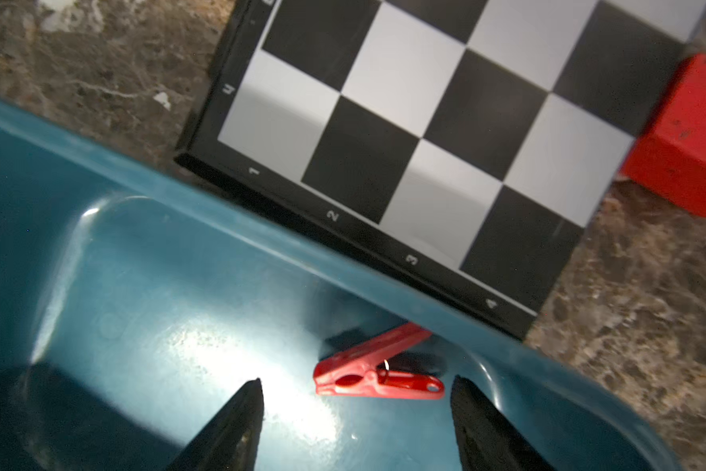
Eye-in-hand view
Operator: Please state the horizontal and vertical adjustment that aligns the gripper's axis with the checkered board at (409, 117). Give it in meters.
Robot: 0.019 metres right / 0.081 metres up
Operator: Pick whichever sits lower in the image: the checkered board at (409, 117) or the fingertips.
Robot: the fingertips
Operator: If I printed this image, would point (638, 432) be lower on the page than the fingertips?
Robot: yes
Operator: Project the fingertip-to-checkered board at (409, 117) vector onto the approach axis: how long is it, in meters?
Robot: 0.038 metres
